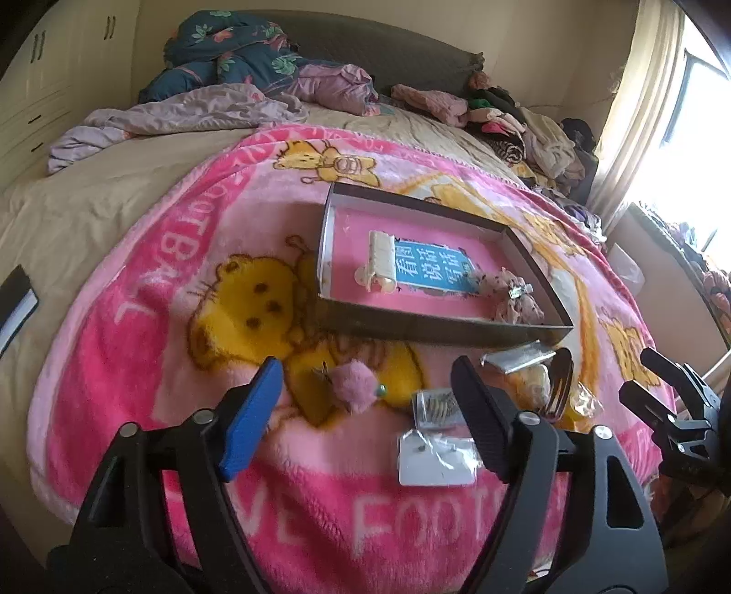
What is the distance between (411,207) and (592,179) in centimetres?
191.4

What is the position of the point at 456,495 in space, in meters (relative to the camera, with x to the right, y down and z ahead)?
(0.071, 0.159, 0.168)

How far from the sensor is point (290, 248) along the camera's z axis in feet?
0.98

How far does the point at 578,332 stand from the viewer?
332mm

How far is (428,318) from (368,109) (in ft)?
3.86

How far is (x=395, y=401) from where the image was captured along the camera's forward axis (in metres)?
0.21

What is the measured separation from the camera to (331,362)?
22.1cm

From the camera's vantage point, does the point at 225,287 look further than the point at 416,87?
No

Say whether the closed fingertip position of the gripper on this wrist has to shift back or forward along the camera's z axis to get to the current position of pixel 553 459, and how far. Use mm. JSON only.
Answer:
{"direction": "back", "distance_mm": 80}

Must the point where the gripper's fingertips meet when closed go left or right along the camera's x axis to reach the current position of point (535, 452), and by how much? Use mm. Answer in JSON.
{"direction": "right", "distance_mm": 44}

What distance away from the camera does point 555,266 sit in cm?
46.1

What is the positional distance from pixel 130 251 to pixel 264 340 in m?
0.21

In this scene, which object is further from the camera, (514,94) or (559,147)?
(514,94)

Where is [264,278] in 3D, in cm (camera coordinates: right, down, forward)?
(-9.8, -1.3, 26.2)

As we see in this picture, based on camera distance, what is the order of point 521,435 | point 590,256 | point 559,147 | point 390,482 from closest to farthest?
point 521,435 → point 390,482 → point 590,256 → point 559,147

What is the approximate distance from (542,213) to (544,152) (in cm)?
113.4

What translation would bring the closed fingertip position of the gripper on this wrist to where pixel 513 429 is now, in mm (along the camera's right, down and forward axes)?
(43, 5, -64)

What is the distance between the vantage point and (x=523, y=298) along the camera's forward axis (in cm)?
30.3

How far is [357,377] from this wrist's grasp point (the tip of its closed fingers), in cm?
6.0

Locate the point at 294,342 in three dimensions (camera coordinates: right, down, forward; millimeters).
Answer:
(-57, 41, 222)

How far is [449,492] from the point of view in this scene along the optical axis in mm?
170

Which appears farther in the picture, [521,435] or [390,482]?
[390,482]

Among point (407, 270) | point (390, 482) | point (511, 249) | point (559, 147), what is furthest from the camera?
point (559, 147)

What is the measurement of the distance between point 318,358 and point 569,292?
44.6 centimetres

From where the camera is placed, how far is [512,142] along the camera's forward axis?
4.563 ft

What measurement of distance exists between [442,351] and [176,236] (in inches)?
12.58

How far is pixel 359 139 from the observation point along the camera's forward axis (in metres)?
0.63
